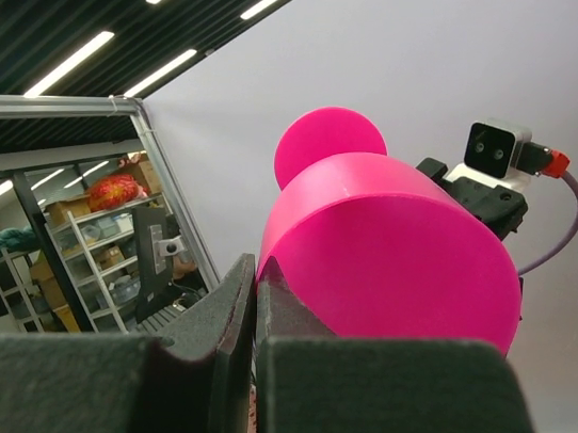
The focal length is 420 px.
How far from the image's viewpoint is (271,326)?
82 millimetres

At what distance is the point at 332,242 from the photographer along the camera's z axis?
0.168 metres

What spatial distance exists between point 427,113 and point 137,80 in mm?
3573

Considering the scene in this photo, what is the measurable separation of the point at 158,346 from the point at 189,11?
337.3 cm

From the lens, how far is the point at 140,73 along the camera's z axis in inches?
142.60

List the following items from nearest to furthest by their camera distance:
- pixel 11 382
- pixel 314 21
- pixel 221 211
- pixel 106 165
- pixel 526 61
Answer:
pixel 11 382 < pixel 526 61 < pixel 314 21 < pixel 221 211 < pixel 106 165

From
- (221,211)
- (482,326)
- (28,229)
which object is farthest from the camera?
(28,229)

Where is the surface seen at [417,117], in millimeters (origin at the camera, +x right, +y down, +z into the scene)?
(234, -180, 761)

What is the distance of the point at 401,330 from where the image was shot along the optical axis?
0.523 feet

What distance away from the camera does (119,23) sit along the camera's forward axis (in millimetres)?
2748

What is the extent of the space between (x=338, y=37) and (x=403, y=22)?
0.118 meters

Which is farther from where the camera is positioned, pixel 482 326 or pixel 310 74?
pixel 310 74

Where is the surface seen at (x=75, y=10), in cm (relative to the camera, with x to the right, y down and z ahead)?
(-127.7, -123.3, 239.8)

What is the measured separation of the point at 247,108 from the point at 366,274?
757 millimetres

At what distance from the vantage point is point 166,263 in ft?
3.359

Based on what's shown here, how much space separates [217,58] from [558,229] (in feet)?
2.394

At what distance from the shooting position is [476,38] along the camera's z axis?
697 mm

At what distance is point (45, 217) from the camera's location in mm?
4126

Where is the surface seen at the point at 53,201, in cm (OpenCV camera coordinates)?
(-242.6, -16.0, 417.8)

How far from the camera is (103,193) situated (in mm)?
4222

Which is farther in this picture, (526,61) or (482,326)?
(526,61)

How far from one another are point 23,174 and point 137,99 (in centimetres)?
392.4

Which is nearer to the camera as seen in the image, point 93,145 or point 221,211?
point 221,211
